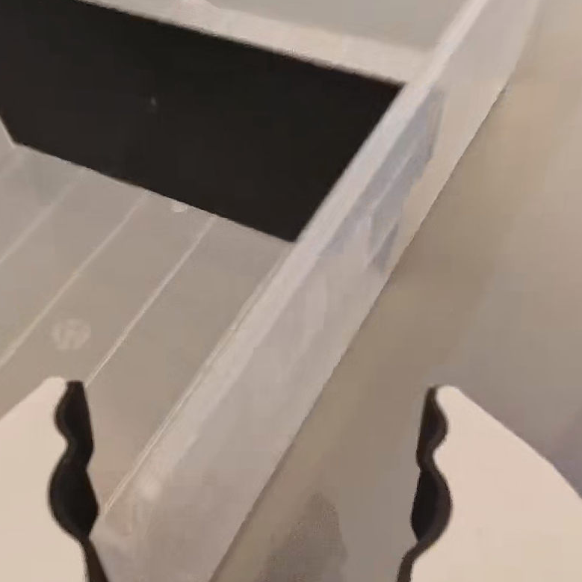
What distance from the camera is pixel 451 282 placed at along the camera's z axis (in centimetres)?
23.6

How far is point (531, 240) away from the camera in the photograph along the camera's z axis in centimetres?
24.7

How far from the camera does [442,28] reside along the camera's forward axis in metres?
0.305

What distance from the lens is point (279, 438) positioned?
17.6 centimetres

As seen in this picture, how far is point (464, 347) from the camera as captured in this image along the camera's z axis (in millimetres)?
216

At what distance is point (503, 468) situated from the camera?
9.7 cm
